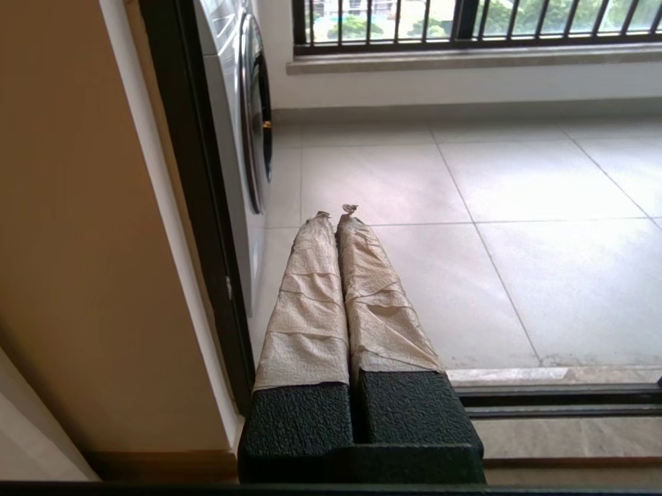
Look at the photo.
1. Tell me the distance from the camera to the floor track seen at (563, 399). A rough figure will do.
Somewhere near 1.06 m.
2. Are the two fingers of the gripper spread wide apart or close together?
The two fingers of the gripper are close together.
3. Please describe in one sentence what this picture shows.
The picture shows a robot gripper with tape-wrapped fingers in front of a tiled balcony area, with a front-loading laundry machine on the left and a dark railing in the background.
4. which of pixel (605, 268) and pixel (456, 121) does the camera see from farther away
pixel (456, 121)
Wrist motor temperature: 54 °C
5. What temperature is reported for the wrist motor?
The reported wrist motor temperature is 54 °C.
